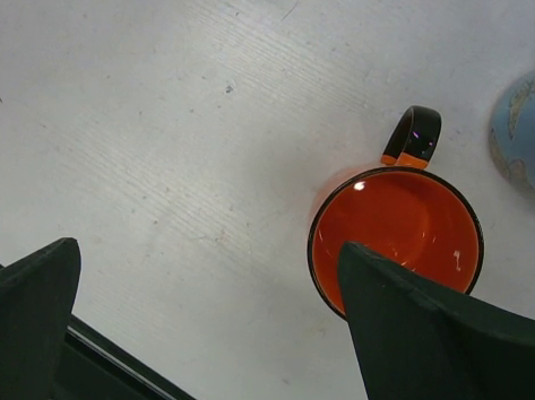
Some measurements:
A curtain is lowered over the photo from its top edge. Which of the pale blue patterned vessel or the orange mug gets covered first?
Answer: the pale blue patterned vessel
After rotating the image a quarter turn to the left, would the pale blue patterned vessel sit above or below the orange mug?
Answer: above
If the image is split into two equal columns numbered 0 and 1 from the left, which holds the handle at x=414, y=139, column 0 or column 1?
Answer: column 1
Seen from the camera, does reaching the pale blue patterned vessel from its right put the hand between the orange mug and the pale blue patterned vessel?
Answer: no
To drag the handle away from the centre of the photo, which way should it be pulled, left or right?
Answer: right
